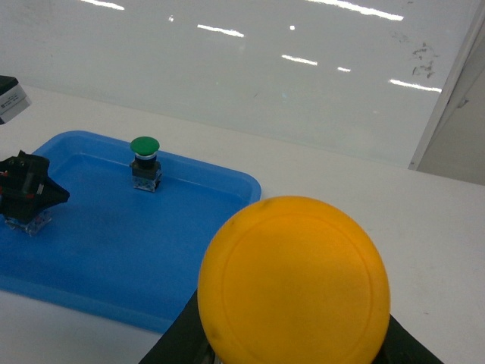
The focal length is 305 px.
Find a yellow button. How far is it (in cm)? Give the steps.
Pixel: (295, 285)
Endpoints: (199, 279), (387, 279)
Size in the image = 387 - 199 = 188 px
Physical size: about 4.0 cm
Distance from the camera = focal length * physical size / size in the image = 305 * 4.0 / 188 = 6.5 cm
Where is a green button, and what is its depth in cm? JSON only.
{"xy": [144, 147], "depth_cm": 39.9}
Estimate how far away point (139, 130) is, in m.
0.56
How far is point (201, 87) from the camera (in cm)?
60.7
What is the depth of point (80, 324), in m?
0.29
